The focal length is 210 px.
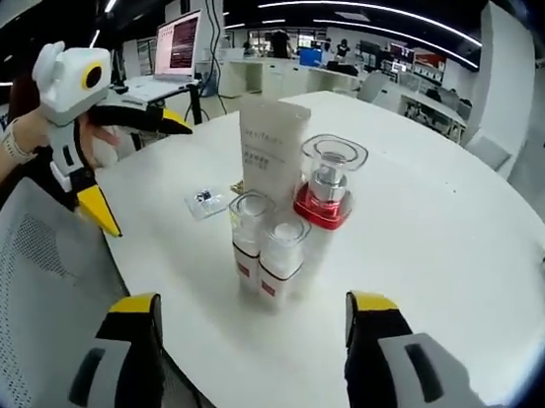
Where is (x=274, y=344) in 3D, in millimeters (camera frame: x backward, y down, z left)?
(-174, 140, -5)

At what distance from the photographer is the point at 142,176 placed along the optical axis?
1.225ft

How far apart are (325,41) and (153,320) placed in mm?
6068

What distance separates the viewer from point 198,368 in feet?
0.48

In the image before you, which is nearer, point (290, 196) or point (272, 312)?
point (290, 196)

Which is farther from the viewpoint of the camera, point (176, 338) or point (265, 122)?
point (176, 338)

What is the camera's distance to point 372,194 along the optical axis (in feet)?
1.16

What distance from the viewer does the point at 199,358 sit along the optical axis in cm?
15.6

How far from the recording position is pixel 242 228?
0.15m

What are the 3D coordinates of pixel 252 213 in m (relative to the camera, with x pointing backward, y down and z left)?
(-0.140, 0.006, 0.014)

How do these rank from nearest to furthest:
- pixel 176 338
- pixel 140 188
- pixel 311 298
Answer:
pixel 176 338 → pixel 311 298 → pixel 140 188

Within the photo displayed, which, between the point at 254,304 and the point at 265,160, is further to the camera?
the point at 254,304

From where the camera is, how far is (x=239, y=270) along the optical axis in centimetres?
19.3

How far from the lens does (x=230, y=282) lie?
0.23 m

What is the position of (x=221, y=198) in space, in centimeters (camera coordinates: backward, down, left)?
(-33.0, -0.9, 8.2)

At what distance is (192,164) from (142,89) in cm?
42.4

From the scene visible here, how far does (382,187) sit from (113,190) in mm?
545

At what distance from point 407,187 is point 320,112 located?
0.44 m

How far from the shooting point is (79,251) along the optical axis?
217 millimetres

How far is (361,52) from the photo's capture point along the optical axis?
12.418 feet

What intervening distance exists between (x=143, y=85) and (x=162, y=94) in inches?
10.69

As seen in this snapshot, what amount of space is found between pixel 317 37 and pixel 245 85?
9.340ft

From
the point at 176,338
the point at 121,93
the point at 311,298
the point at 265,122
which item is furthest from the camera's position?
the point at 121,93
